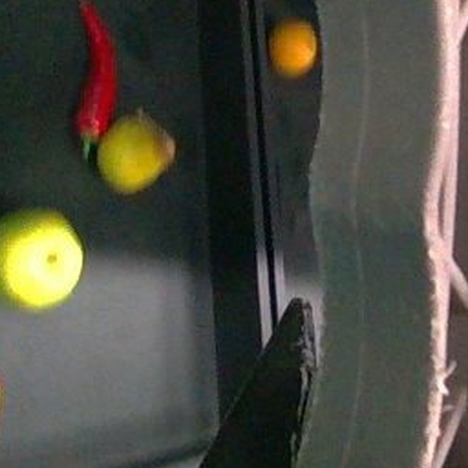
**Sliding the lemon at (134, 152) straight sideways out of the frame, which way is the longer trip, right or left?**
right

**Taking x as the pixel column, increasing rightward, which object would argmin over x return: the green apple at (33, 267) or the lemon?**
the green apple

**Rotate the picture 90 degrees anticlockwise: which edge, bottom or top, is the green apple now closer to?**
bottom

